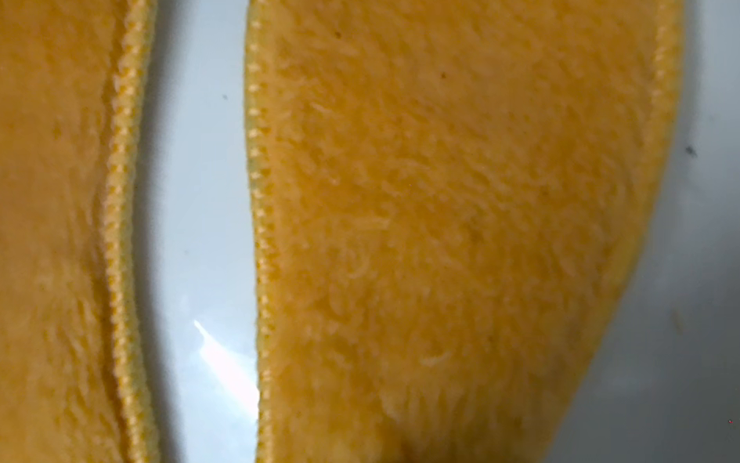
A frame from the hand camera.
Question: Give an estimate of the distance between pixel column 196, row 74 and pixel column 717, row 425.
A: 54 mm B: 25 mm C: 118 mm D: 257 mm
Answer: C

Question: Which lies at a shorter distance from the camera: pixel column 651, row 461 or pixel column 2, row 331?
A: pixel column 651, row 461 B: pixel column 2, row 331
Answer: A

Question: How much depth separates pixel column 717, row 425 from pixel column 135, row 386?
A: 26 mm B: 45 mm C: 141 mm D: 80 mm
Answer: A

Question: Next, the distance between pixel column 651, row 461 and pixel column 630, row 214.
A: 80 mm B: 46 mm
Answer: B

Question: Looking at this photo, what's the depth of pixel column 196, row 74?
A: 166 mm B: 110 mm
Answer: B

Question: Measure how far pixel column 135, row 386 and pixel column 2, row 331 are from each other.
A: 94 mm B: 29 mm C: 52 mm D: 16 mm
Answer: B

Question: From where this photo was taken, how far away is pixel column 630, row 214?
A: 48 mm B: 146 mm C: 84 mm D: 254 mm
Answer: C

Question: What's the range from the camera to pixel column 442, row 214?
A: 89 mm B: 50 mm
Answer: A

